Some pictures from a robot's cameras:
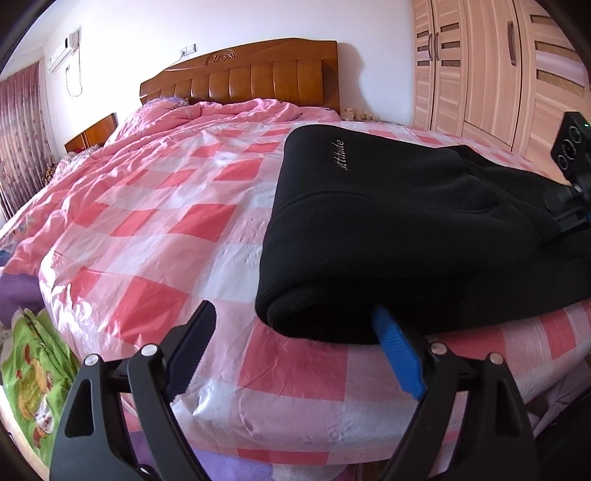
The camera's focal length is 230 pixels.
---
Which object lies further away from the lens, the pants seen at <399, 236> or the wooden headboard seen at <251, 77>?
the wooden headboard
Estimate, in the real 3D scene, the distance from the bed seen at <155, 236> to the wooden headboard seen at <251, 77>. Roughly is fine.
171 cm
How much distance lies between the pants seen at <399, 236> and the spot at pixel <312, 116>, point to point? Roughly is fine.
128 cm
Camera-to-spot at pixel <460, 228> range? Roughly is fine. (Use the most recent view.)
10 cm
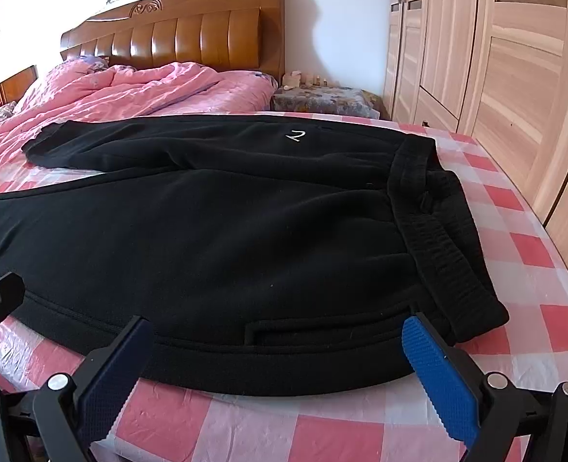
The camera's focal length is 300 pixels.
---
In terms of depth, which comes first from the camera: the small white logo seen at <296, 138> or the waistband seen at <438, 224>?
the waistband
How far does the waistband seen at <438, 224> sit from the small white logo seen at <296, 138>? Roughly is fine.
27 cm
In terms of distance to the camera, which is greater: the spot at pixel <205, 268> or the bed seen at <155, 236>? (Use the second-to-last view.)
the bed seen at <155, 236>
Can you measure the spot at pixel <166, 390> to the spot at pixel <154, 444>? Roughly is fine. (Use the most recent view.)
4 cm
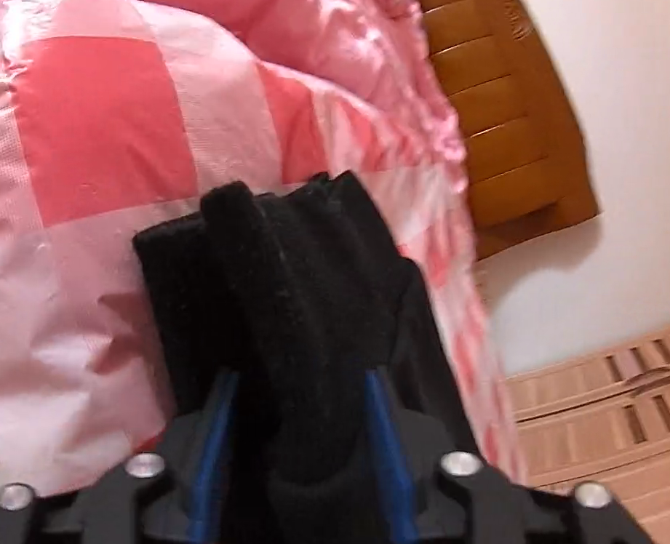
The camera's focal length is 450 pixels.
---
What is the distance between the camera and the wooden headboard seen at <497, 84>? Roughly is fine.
157 cm
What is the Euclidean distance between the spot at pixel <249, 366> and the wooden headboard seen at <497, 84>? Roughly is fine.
177 cm
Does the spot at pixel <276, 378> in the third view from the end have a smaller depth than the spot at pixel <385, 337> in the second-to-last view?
yes
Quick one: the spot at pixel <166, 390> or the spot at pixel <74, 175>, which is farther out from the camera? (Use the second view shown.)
the spot at pixel <74, 175>
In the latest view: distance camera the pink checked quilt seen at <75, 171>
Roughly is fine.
10 cm
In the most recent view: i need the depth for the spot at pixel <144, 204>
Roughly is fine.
11 cm
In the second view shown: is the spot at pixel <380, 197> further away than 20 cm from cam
yes
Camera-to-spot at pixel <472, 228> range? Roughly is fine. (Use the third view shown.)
169 cm
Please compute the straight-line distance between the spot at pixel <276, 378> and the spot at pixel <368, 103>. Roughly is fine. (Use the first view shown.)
194 cm
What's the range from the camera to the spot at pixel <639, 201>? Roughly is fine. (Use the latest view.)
161 cm
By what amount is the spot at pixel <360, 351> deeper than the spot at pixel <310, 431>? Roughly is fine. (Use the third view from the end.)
3 cm
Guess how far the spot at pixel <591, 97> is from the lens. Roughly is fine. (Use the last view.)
158 cm
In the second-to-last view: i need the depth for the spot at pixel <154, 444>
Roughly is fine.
15 cm
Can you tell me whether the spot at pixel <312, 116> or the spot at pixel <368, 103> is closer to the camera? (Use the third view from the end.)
the spot at pixel <312, 116>
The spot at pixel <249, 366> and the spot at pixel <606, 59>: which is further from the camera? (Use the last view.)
the spot at pixel <606, 59>
